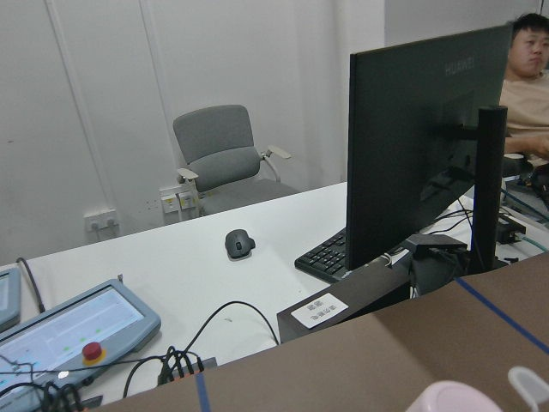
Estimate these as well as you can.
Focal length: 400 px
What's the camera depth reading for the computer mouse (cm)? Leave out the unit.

94.1

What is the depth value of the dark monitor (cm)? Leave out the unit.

56.7

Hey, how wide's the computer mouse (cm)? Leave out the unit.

6.7

